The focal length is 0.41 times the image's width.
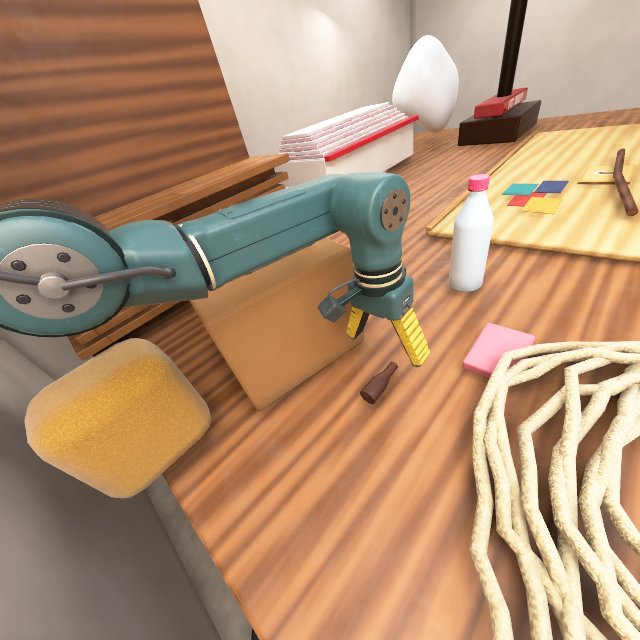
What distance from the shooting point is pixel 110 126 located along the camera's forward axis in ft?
2.605

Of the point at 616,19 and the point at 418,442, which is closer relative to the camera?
the point at 418,442

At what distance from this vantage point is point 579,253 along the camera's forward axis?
0.654 meters

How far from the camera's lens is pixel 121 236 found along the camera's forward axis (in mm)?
221

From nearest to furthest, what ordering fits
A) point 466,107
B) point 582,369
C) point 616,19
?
point 582,369
point 616,19
point 466,107

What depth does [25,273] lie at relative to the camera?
0.177 m

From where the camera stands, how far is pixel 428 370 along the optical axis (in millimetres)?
508

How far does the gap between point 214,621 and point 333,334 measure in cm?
105.9

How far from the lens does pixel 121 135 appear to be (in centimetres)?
81.7

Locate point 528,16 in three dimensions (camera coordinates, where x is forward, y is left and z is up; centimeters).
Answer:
(190.9, -142.0, 206.7)

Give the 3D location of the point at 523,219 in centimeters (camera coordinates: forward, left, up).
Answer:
(79.9, -58.0, 28.6)

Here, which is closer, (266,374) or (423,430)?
(423,430)

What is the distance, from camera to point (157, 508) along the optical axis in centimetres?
119.4

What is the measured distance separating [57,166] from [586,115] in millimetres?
2484

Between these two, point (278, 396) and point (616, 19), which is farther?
point (616, 19)

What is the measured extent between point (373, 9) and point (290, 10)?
839 millimetres

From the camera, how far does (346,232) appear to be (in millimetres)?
332

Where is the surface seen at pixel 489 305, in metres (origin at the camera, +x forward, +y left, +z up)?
(0.601, -0.363, 0.031)

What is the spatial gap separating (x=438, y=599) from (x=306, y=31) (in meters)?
2.496

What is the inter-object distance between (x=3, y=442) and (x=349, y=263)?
93.2 centimetres

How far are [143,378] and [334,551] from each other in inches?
12.85

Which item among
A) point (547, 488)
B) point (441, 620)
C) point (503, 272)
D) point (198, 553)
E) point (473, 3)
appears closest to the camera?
point (441, 620)

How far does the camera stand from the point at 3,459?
0.637 meters
